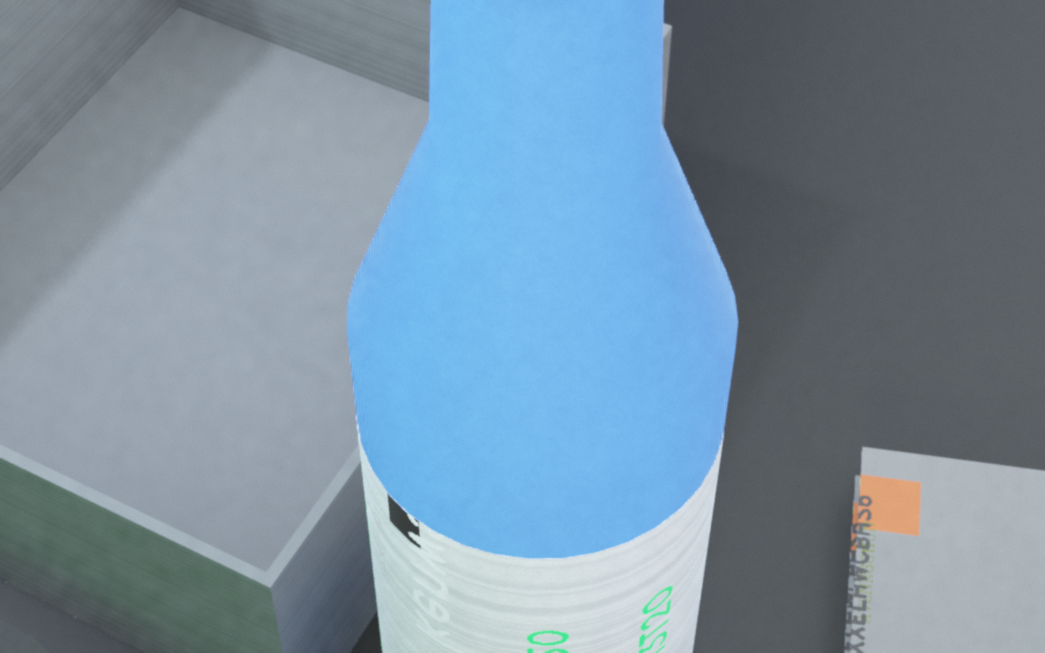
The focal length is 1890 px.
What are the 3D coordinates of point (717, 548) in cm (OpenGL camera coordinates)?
(4.4, -5.0, -42.6)

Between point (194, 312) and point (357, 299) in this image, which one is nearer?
point (357, 299)

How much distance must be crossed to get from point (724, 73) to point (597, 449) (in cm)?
27.2

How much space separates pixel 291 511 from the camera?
428 mm

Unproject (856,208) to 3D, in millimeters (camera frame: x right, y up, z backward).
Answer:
(87, 31, -491)

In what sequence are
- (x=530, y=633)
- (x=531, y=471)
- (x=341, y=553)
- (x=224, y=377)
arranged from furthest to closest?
(x=224, y=377) > (x=341, y=553) > (x=530, y=633) > (x=531, y=471)

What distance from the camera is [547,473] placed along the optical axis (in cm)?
27.1

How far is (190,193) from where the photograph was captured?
490mm

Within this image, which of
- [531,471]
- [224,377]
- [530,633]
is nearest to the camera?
[531,471]

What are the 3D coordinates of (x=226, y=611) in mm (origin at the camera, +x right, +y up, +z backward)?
(-58, -56, -371)

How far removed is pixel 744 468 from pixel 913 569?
0.163 ft

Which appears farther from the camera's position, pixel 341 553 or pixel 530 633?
pixel 341 553

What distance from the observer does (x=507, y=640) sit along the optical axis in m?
0.309

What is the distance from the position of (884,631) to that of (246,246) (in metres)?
0.187

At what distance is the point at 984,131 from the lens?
1.670 feet

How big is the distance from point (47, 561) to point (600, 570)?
0.154 metres

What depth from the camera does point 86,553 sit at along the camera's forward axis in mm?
385

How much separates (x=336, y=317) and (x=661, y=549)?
18.2 centimetres

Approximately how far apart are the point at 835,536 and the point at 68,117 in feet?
0.762

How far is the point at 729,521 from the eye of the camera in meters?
0.430

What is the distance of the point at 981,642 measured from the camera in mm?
396

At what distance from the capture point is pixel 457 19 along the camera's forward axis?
0.759ft
